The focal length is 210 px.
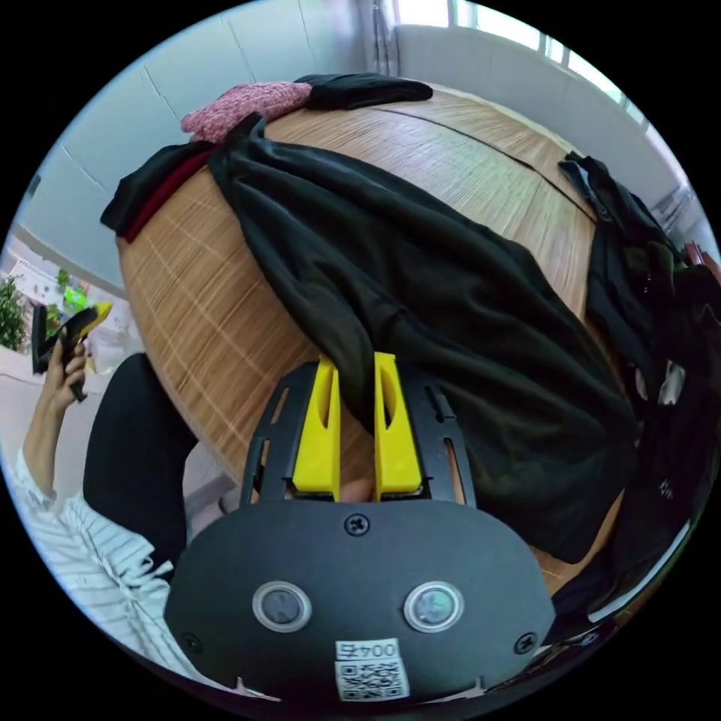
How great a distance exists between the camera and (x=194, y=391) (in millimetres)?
254

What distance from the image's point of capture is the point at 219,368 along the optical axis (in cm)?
25.3

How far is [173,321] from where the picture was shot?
0.907 feet

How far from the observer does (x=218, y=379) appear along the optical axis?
25.2cm

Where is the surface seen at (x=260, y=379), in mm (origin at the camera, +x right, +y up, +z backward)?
(-120, -15, -243)

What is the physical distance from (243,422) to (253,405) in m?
0.03

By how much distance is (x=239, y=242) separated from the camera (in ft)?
0.88

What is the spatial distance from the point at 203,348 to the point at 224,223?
9.22 inches

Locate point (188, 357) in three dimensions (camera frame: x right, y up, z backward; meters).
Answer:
(-0.265, 0.016, -0.263)

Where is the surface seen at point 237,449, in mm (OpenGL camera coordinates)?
(-158, -107, -236)

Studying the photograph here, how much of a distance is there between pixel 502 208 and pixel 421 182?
0.524 feet

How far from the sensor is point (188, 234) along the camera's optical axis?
296mm

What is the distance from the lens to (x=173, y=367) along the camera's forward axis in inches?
10.40

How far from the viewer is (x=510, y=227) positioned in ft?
0.85

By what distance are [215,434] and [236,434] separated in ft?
0.12

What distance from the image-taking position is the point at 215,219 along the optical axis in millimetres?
289
